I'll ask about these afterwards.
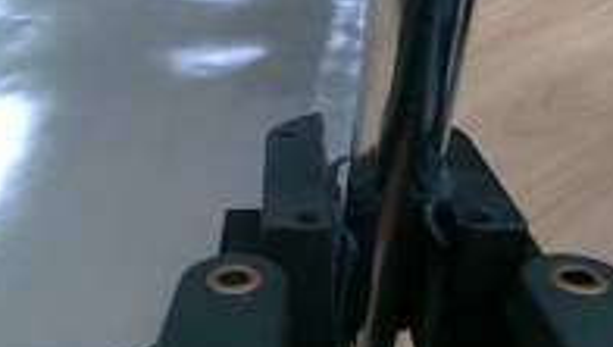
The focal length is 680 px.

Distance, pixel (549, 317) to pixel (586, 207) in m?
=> 0.189 m
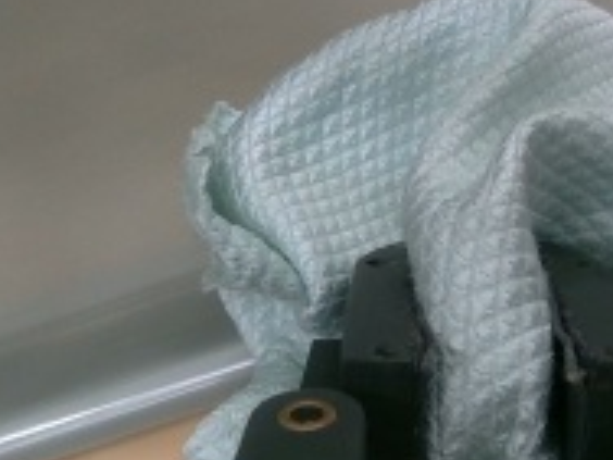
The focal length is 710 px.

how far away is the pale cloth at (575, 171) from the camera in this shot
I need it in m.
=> 0.088 m
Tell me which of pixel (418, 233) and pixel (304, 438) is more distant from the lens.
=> pixel (418, 233)
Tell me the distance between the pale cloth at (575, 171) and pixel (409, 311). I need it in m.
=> 0.029 m
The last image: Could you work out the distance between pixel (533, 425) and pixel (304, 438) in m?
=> 0.027 m
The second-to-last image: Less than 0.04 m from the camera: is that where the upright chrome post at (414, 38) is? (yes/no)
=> no
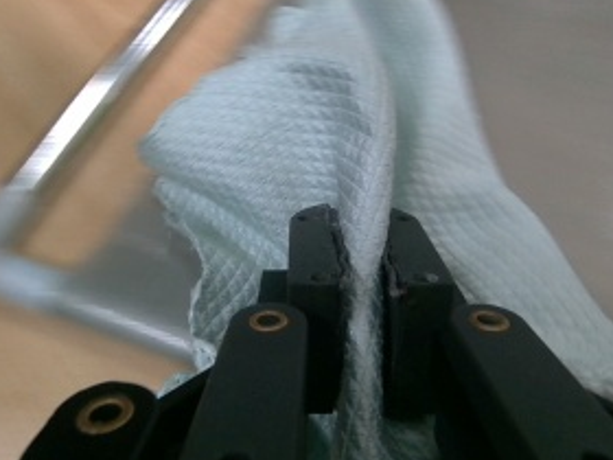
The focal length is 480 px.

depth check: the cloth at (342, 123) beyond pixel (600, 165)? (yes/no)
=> no
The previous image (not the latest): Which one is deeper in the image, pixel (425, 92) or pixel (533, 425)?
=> pixel (425, 92)
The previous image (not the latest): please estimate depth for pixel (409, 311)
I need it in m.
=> 0.084 m
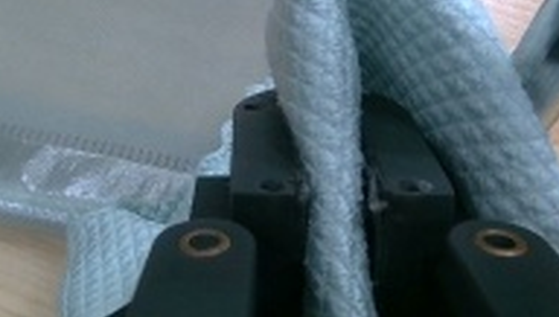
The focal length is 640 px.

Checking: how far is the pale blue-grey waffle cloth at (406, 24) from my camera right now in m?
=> 0.100 m
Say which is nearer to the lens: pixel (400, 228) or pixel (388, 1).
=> pixel (400, 228)
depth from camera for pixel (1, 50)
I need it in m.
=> 0.166 m
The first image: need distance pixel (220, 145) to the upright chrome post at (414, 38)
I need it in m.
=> 0.186 m
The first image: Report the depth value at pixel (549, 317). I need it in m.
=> 0.069 m
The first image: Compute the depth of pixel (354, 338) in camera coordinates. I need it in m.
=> 0.094 m
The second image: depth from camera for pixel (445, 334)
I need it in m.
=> 0.080 m
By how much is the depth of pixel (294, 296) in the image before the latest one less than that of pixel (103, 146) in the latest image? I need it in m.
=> 0.078 m
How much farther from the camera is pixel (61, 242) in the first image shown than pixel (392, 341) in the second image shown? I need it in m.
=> 0.133 m
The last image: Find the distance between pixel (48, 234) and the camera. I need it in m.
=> 0.140 m
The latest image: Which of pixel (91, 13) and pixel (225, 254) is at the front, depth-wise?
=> pixel (225, 254)
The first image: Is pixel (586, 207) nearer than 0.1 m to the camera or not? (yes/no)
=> no
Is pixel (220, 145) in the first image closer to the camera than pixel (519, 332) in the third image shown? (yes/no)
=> no
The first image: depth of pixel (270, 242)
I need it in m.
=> 0.079 m
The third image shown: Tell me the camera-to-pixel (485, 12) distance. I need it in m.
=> 0.170 m
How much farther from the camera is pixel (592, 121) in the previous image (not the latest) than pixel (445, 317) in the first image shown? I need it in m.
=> 0.059 m
